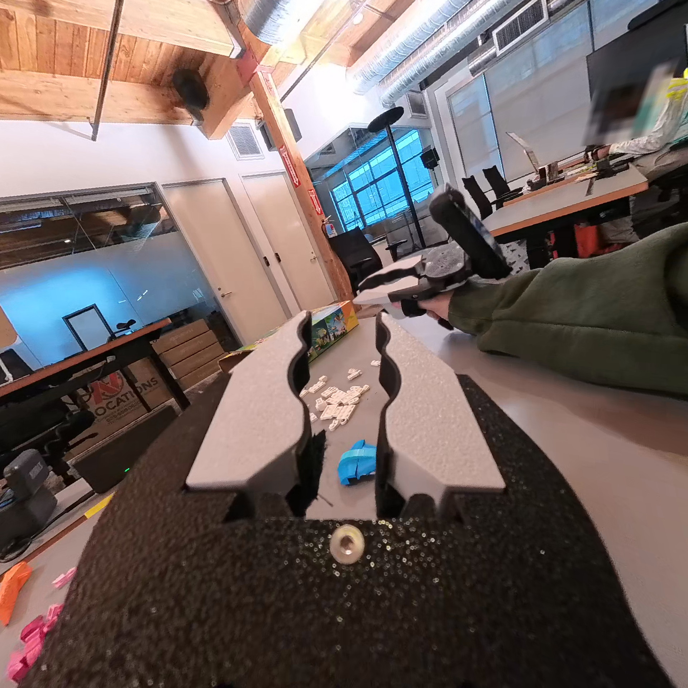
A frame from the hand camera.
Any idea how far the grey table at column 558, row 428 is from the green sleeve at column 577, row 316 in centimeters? 9.1
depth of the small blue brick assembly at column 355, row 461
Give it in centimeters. 23.8
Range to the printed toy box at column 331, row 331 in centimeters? 61.2
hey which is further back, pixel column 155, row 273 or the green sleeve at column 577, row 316 pixel column 155, row 273
